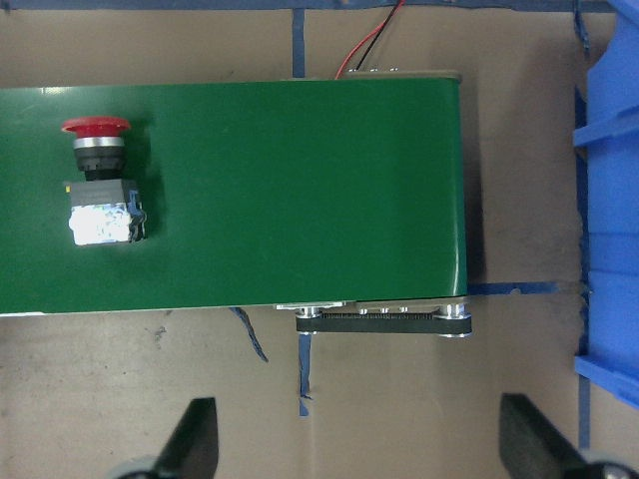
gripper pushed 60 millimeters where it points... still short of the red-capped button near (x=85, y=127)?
yes
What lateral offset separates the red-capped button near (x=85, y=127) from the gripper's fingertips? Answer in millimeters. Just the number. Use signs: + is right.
-159
